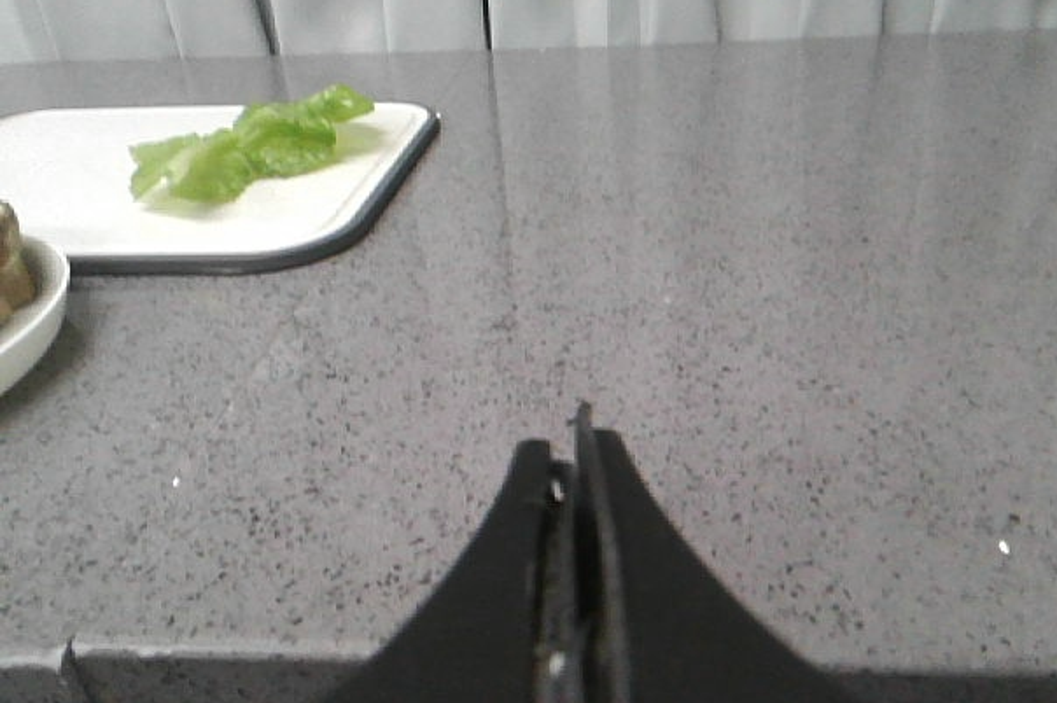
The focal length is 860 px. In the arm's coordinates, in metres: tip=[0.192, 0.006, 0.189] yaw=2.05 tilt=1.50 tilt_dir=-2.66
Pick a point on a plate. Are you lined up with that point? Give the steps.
Plate: pixel (32, 326)
Where the gripper would land if it went straight down: below the picture
Error right in the picture ~ -0.187 m
Error up in the picture ~ 0.168 m
Picture right, in the arm's axes = (cos(yaw), sin(yaw)) = (cos(2.05), sin(2.05)) = (-0.461, 0.887)
Picture up, in the arm's axes = (-sin(yaw), cos(yaw)) = (-0.887, -0.461)
Move = error right * picture right + error up * picture up = -0.187 * (-0.461, 0.887) + 0.168 * (-0.887, -0.461) = (-0.063, -0.243) m
Target = tip + move = (0.192, 0.006) + (-0.063, -0.243) = (0.129, -0.237) m
Distance to move = sqrt((-0.063)**2 + (-0.243)**2) = 0.251 m
Lined up (within 0.02 m)? 0.251 >= 0.02, so no
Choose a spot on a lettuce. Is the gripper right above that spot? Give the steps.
Lettuce: pixel (277, 139)
Where the gripper would land if it went straight down: below the picture
Error right in the picture ~ -0.162 m
Error up in the picture ~ 0.372 m
Picture right, in the arm's axes = (cos(yaw), sin(yaw)) = (cos(2.05), sin(2.05)) = (-0.461, 0.887)
Picture up, in the arm's axes = (-sin(yaw), cos(yaw)) = (-0.887, -0.461)
Move = error right * picture right + error up * picture up = -0.162 * (-0.461, 0.887) + 0.372 * (-0.887, -0.461) = (-0.255, -0.315) m
Target = tip + move = (0.192, 0.006) + (-0.255, -0.315) = (-0.063, -0.309) m
Distance to move = sqrt((-0.255)**2 + (-0.315)**2) = 0.405 m
Lined up (within 0.02 m)? 0.405 >= 0.02, so no
